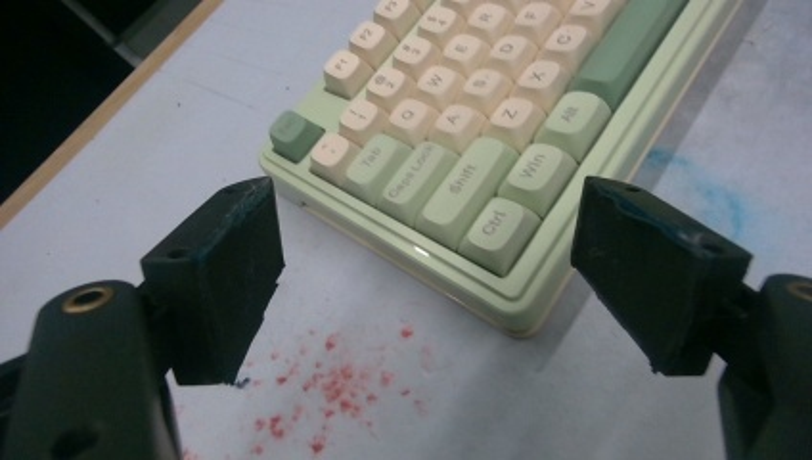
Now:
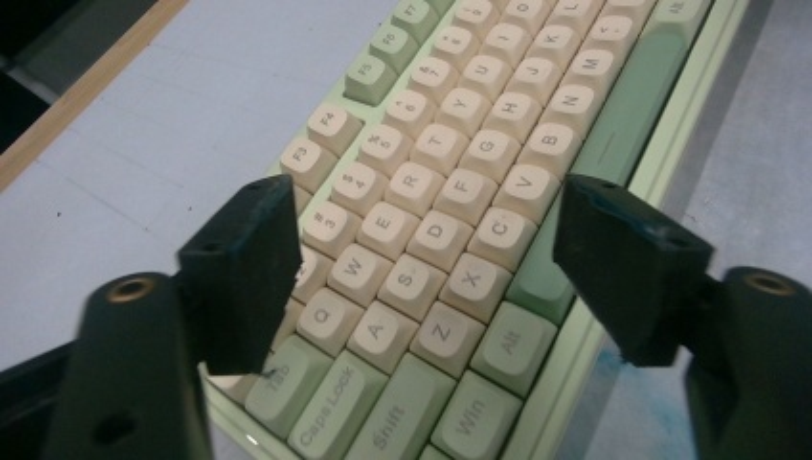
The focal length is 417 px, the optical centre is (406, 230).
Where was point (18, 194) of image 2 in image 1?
[145, 95]
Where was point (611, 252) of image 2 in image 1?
on the gripper
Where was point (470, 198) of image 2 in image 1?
[538, 22]
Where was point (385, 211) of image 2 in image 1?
[463, 40]
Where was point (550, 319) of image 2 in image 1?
[605, 102]
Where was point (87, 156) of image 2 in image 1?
[199, 62]
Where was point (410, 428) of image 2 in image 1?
[481, 177]
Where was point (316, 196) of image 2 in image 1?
[403, 40]
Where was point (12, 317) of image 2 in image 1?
[145, 176]
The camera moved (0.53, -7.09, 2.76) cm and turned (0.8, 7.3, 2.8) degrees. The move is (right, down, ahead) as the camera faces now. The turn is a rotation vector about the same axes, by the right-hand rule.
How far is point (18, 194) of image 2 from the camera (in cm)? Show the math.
In image 1: (145, 95)
Lens distortion: small
With the camera's turn undone = (145, 95) rotated by (-0.8, -7.3, -2.8) degrees = (59, 104)
Disparity in y = 104 - 194 = -90 px
Pixels from centre = 104 - 230 = -126 px
Depth = (focal length · move down - pixels from centre · move ahead) / disparity = (417 · (-7.09) - (-126) · 2.76) / (-90) = (-2956.53 - (-347.76)) / (-90) = -2608.77 / (-90) = 29.0 cm
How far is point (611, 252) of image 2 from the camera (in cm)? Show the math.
In image 1: it moves with the camera, so can't triangulate
Depth ≈ 8.5 cm
